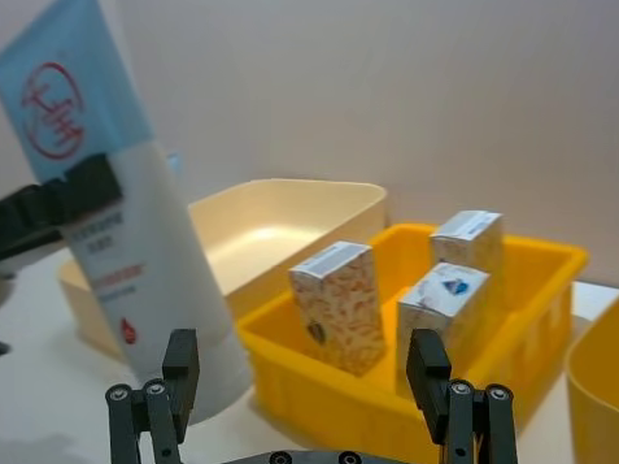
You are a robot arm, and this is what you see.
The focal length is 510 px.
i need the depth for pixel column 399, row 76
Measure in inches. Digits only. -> 22.3
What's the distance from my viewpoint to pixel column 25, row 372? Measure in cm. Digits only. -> 48.4
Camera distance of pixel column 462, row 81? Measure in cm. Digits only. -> 52.2
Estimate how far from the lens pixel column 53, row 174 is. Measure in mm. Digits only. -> 198
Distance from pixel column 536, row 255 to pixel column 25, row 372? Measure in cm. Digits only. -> 48.9
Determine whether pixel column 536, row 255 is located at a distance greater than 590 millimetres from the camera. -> No
